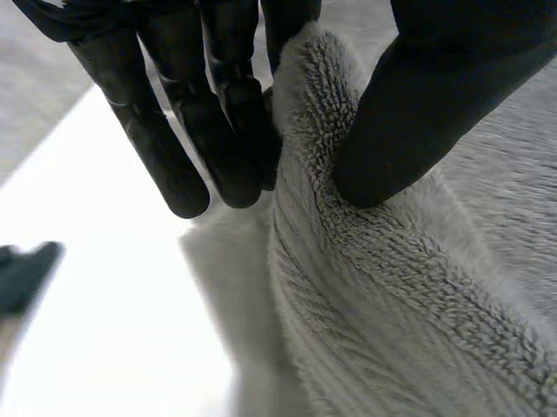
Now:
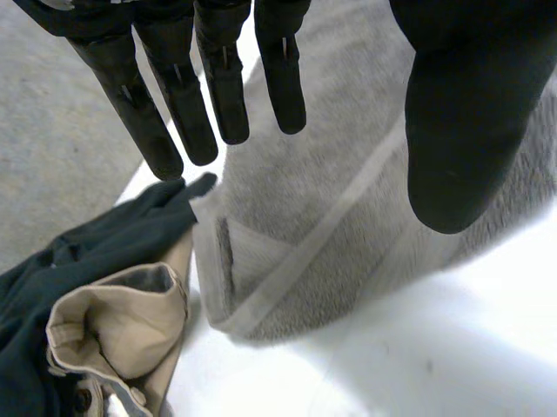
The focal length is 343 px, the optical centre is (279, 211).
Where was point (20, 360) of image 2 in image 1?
out of view
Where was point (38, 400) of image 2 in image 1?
out of view
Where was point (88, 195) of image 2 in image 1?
out of view
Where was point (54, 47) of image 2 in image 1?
out of view
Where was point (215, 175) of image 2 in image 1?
[62, 246]
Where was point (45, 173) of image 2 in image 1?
out of view
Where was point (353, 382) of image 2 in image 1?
out of view
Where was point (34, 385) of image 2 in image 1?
out of view
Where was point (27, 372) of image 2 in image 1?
out of view
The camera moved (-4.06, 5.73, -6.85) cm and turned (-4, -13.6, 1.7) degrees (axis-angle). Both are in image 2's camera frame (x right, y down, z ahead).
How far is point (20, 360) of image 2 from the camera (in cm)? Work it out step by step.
In image 1: out of view, so can't triangulate
Depth by eye ≈ 22.7 cm
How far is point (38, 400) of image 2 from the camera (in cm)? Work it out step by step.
In image 1: out of view, so can't triangulate
Depth by eye ≈ 23.0 cm
